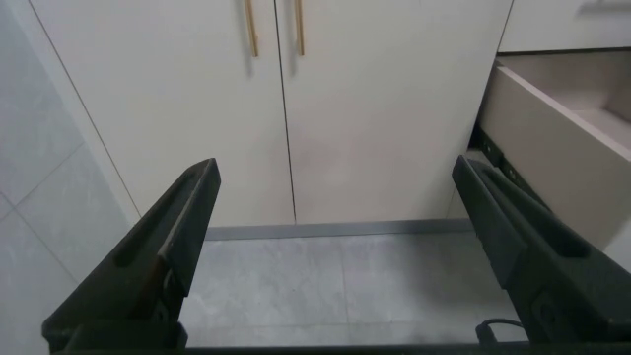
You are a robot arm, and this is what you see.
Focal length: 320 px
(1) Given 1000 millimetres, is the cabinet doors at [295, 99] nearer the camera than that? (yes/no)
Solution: yes
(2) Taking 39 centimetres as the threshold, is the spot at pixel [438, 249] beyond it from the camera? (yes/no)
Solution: yes
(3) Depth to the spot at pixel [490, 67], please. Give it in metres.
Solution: Approximately 0.624 metres.
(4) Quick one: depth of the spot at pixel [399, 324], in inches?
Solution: Depth: 30.4 inches.
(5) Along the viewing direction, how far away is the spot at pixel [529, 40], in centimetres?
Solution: Approximately 59.8 centimetres.
